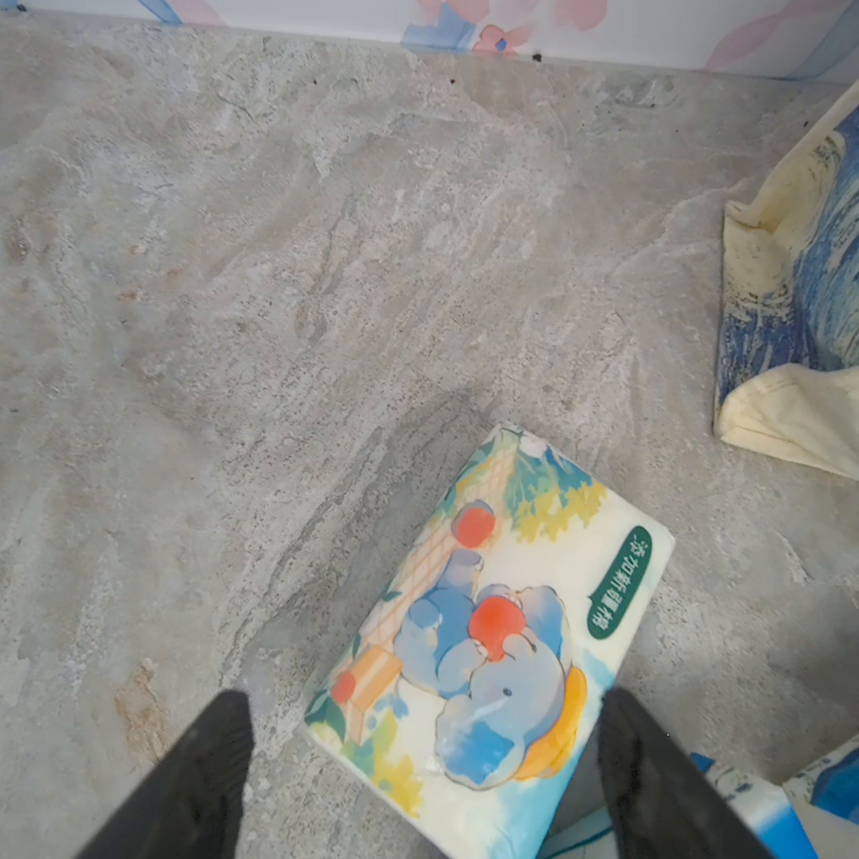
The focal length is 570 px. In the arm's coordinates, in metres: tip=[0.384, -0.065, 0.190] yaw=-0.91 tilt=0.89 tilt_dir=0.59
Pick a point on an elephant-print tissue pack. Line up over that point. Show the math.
Elephant-print tissue pack: pixel (458, 702)
Spot straight below the gripper: (399, 684)
Error right in the image ≈ 0.021 m
Error up in the image ≈ -0.005 m
Image right, in the arm's axes = (cos(yaw), sin(yaw)) = (cos(-0.91), sin(-0.91)) = (0.614, -0.790)
Image up, in the arm's axes = (-sin(yaw), cos(yaw)) = (0.790, 0.614)
Move = error right * image right + error up * image up = 0.021 * (0.614, -0.790) + (-0.005) * (0.790, 0.614) = (0.009, -0.020) m
New position = tip + move = (0.384, -0.065) + (0.009, -0.020) = (0.393, -0.085) m
Distance to move = sqrt(0.009^2 + (-0.020)^2) = 0.022 m
Lined up already (within 0.02 m)? 0.022 >= 0.02, so no
